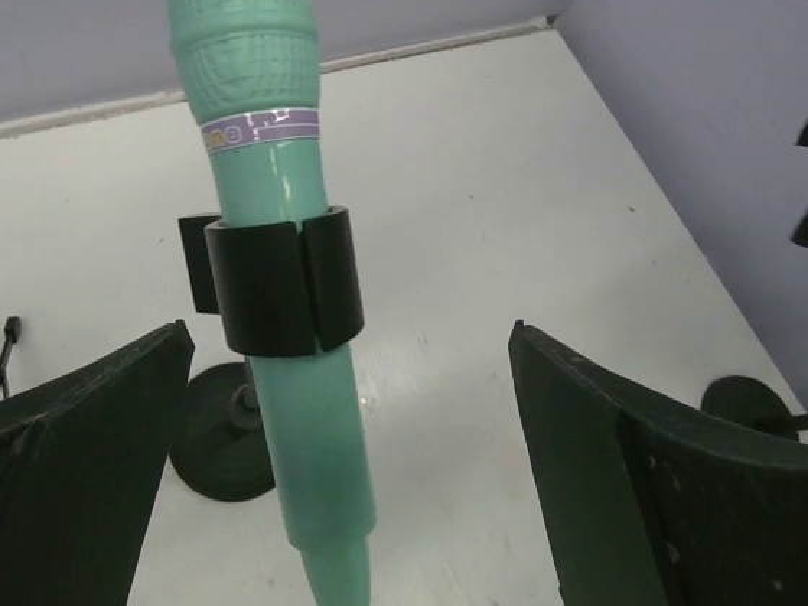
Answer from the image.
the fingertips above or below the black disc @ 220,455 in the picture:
above
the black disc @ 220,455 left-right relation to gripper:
left
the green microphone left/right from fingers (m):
0.031 left
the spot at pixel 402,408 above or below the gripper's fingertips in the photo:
below
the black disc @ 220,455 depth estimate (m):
0.443
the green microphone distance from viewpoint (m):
0.157
